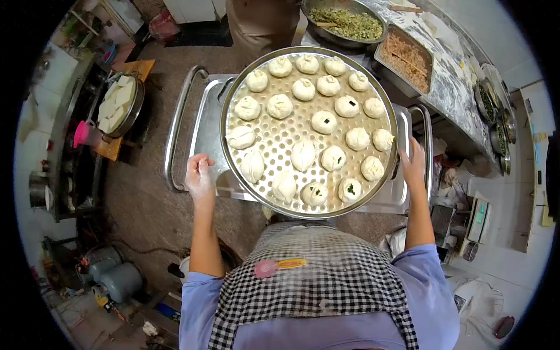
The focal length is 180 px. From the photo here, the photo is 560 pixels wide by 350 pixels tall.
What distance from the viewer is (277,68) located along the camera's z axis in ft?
1.41

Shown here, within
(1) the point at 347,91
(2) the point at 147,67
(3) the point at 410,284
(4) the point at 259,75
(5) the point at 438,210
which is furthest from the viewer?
(5) the point at 438,210

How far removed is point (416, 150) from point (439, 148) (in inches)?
45.63

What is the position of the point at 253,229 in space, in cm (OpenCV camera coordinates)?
(-24.3, 38.8, 125.7)

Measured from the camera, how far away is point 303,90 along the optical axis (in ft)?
1.39

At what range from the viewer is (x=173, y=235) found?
120.2cm

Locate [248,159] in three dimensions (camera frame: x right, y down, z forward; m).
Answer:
(-0.093, -0.040, 0.426)

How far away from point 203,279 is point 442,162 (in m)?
2.09

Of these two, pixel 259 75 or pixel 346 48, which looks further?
pixel 346 48

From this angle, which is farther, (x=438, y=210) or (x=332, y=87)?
(x=438, y=210)

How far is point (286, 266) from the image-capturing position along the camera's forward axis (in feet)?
0.78

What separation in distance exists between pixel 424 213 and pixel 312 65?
48.6 centimetres

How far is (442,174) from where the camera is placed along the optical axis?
1.32 meters

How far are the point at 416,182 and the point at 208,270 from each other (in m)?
0.51

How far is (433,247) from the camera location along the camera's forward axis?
0.28m

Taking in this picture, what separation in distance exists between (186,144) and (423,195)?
708mm

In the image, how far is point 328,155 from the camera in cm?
42.8

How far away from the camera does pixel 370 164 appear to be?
1.420 ft

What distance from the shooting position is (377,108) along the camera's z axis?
17.02 inches

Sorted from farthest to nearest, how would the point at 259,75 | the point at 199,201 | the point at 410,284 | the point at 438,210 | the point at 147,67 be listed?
1. the point at 438,210
2. the point at 147,67
3. the point at 259,75
4. the point at 199,201
5. the point at 410,284

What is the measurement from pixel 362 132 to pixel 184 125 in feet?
1.88

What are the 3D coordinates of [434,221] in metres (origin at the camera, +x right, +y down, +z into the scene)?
(1.453, 0.449, 1.281)

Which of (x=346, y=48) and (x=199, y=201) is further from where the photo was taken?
(x=346, y=48)
